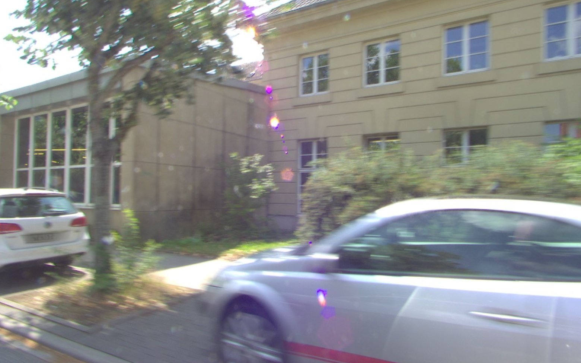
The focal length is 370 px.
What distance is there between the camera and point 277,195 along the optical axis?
14232 mm

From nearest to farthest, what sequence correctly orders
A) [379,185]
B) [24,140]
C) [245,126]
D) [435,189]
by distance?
[435,189], [379,185], [245,126], [24,140]

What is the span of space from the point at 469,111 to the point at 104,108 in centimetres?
973

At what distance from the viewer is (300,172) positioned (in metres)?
14.0

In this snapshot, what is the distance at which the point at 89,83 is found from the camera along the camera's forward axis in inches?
202

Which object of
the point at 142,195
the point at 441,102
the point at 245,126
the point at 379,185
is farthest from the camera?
the point at 245,126

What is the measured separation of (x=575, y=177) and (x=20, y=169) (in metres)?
16.7

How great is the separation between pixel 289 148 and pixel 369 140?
3.17 m

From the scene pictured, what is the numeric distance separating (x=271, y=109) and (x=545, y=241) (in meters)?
12.8

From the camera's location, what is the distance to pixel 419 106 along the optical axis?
1157cm

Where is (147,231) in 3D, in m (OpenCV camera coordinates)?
(-3.76, 1.27, 9.65)

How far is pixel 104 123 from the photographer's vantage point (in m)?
5.20

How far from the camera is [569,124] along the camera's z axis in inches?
384

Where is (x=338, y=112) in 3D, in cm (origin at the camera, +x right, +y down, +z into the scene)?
(170, -236, 1300)

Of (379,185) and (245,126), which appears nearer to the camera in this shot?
(379,185)

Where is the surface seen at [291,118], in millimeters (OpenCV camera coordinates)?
(33, -2336, 14039)

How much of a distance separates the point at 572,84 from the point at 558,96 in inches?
16.0

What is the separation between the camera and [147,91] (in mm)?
5643

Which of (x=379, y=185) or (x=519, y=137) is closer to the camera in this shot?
(x=379, y=185)

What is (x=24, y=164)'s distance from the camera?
46.2 feet

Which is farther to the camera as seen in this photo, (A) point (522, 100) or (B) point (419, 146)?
(B) point (419, 146)

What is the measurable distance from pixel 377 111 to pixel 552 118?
4.85m

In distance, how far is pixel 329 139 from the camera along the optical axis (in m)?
13.1
